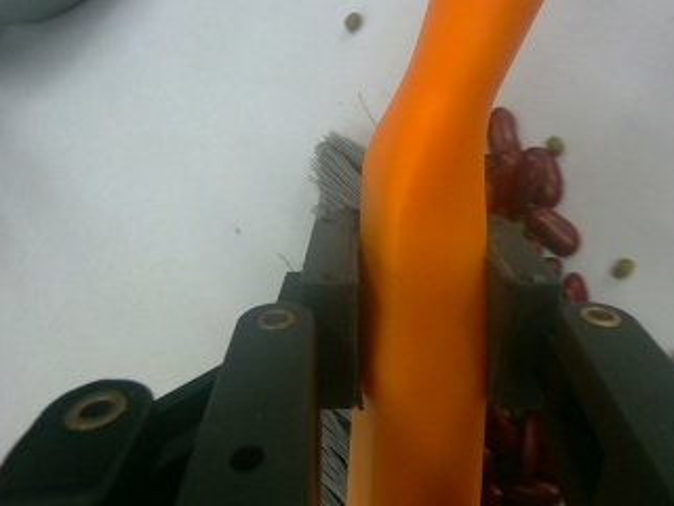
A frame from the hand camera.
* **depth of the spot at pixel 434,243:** 0.075 m
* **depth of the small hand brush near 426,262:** 0.076 m
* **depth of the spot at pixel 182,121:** 0.182 m
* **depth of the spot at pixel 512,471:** 0.097 m
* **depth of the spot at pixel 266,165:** 0.160 m
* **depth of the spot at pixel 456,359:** 0.078 m
